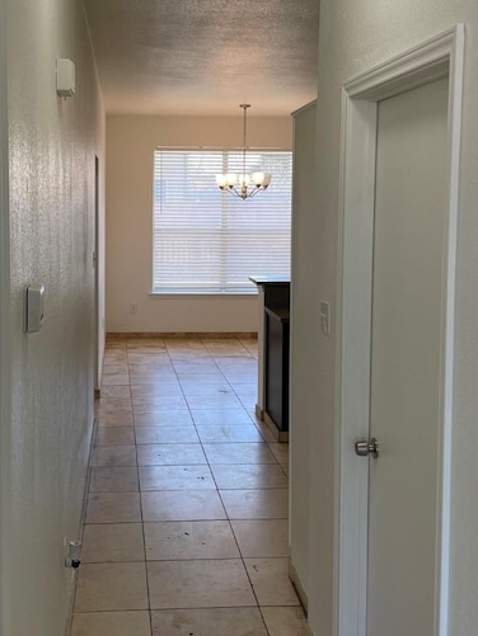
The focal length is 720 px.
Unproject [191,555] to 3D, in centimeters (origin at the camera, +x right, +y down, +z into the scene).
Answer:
(-23, 111, 346)

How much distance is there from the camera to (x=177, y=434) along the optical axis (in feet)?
17.2

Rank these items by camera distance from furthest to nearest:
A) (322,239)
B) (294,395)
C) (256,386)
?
(256,386) > (294,395) > (322,239)

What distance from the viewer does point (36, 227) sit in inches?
67.1

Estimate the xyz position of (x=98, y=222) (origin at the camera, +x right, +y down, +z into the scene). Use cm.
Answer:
(-121, -82, 607)

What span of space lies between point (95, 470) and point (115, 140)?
5058mm

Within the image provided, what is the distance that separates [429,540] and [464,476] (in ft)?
1.45

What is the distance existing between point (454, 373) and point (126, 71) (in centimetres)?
466

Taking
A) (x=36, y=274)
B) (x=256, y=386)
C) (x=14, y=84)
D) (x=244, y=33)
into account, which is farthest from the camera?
(x=256, y=386)

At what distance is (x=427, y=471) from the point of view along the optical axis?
6.37 feet

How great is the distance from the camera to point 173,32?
4209mm

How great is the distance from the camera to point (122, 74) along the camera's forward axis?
18.5 feet

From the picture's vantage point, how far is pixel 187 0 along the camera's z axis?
3.51 meters

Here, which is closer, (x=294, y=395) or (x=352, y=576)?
(x=352, y=576)

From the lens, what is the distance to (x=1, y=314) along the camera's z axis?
4.04 ft

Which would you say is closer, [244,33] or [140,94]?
[244,33]

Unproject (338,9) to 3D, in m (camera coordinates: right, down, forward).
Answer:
(0.33, -1.03, 2.36)

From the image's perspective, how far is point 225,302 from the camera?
29.7 ft

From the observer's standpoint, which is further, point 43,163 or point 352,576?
point 352,576

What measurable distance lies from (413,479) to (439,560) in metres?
0.38

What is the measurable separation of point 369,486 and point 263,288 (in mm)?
3477

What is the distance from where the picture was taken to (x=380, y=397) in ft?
7.44

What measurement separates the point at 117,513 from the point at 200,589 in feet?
2.78
